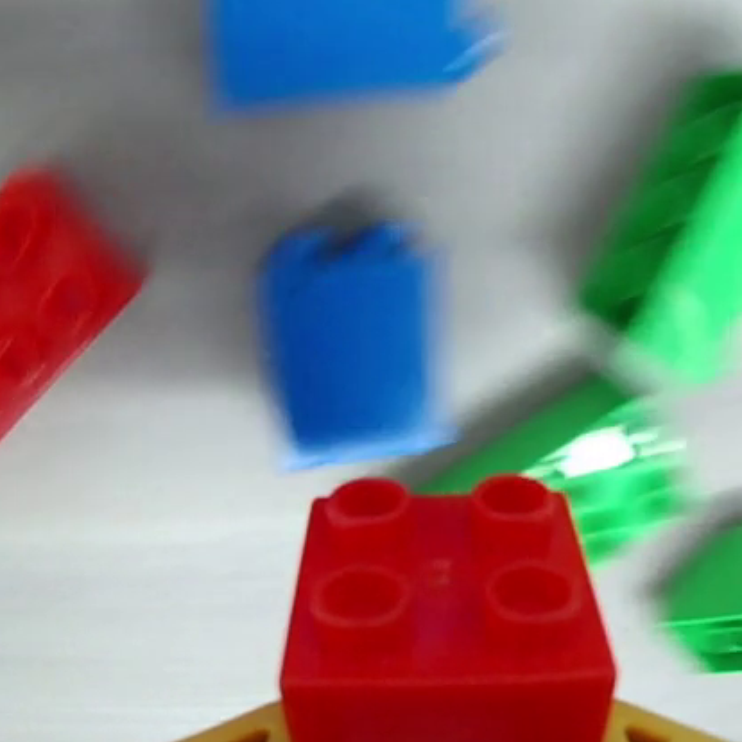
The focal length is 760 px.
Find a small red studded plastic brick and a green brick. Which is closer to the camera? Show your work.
Small red studded plastic brick: pixel (29, 285), depth ≈ 11.7 cm
Green brick: pixel (595, 445), depth ≈ 15.0 cm
Comparison: 11.7 < 15.0
Closer: small red studded plastic brick
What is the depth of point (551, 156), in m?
0.150
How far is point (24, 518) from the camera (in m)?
0.148
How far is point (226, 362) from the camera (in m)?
0.148
